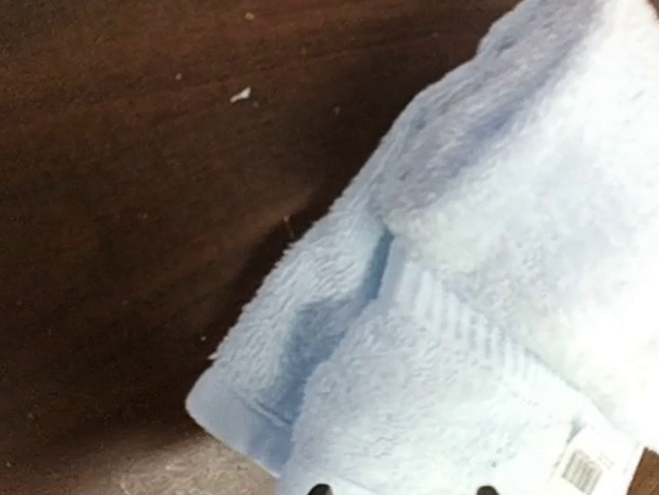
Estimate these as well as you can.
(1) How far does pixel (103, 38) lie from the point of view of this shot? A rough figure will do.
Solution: Its depth is about 118 mm.
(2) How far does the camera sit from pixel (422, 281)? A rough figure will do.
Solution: 125 mm from the camera.
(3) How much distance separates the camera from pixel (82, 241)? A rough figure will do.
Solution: Close to 119 mm.
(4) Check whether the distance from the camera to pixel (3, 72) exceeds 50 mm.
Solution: Yep.
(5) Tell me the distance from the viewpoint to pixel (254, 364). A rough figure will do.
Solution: Somewhere near 125 mm.
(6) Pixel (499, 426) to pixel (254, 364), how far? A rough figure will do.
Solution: About 73 mm.
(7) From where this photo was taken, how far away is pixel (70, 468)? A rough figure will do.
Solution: 119 mm from the camera.
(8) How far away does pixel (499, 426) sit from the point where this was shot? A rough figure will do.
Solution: 135 mm.
